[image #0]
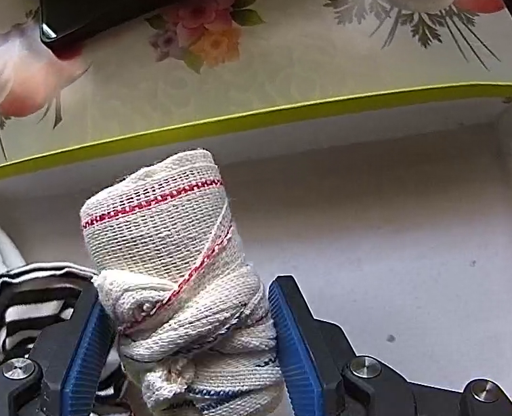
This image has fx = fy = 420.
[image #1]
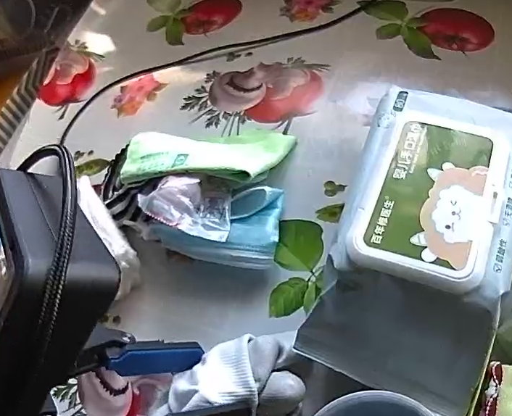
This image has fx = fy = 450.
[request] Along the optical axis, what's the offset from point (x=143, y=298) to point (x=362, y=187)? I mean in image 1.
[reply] about -0.08 m
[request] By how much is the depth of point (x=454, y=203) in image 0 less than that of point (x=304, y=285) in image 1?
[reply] 0.11 m
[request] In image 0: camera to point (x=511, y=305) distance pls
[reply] about 0.14 m
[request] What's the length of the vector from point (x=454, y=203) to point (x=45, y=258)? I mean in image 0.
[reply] about 0.17 m
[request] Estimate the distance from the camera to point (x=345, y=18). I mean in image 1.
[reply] about 0.39 m
